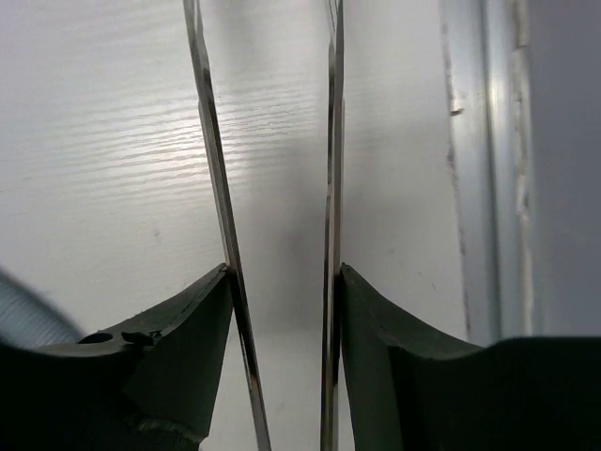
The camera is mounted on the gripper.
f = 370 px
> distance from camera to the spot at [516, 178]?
Estimated at 0.22 meters.
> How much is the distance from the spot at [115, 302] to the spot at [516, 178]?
0.25 meters or so.
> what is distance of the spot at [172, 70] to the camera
It's 0.19 meters away.
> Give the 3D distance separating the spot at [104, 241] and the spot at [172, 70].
Straight line: 0.10 meters.
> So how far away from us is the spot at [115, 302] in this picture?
Roughly 0.21 meters from the viewpoint.
